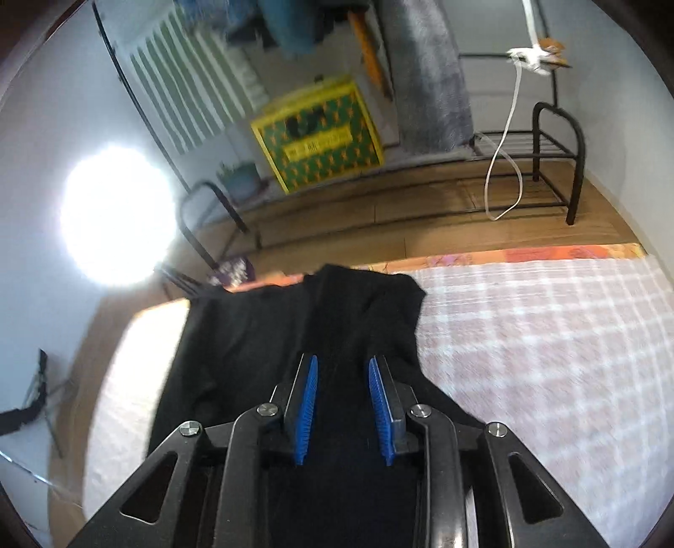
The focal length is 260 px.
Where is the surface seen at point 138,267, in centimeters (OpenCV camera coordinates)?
(-52.9, -6.1, 53.2)

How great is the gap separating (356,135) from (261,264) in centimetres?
61.2

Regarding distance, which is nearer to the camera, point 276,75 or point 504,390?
point 504,390

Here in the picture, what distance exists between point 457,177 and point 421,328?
3.043ft

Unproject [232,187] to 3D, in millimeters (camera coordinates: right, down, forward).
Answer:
(-407, -393, 878)

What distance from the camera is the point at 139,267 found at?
0.54 metres

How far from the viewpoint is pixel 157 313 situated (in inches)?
17.95

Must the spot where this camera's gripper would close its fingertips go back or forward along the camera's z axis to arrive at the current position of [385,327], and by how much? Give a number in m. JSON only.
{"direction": "forward", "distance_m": 0.117}

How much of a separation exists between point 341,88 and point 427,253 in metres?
0.55

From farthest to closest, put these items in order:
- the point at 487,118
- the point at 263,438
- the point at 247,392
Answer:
the point at 487,118
the point at 247,392
the point at 263,438

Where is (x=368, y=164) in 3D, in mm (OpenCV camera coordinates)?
(88, -381, 714)

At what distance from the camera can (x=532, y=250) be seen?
273 mm

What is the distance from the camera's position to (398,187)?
1.00m

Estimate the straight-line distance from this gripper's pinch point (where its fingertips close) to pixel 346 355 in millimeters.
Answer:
126

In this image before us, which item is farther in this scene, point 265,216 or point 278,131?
point 265,216

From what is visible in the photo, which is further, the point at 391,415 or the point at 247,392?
the point at 247,392

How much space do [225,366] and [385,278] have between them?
23.0 cm

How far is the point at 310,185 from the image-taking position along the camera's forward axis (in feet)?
2.59

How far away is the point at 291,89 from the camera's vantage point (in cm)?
65.4

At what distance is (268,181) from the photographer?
3.074 ft

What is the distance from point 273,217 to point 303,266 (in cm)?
43.7

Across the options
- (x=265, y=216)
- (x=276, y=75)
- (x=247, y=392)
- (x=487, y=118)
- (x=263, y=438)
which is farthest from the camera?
(x=265, y=216)

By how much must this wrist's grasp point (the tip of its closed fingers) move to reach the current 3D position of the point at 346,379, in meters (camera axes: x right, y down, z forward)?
(0.005, 0.047, 0.108)

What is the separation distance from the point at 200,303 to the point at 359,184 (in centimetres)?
92.4

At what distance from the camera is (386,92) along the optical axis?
51.1cm

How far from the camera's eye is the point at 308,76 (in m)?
0.62

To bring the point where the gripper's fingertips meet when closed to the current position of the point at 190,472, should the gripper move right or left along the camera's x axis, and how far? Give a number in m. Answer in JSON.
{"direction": "left", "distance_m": 0.041}
